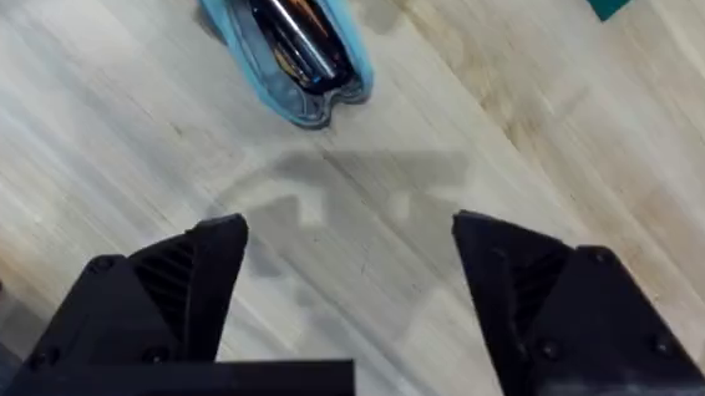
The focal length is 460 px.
1. I want the one farther from the camera, the silver-grey pen at <285, 20> or the surface at <444, 169>.
the surface at <444, 169>
2. Need the camera-distance difference: the surface at <689, 24> minus the surface at <341, 91>. (Unit: cm)
approximately 7.1cm
3. How far away from the viewer does the surface at <344, 284> sit, in cm?
approximately 42.1cm
4. Give the depth of the surface at <354, 248> relative to the camera. (Unit: cm)
approximately 41.8cm
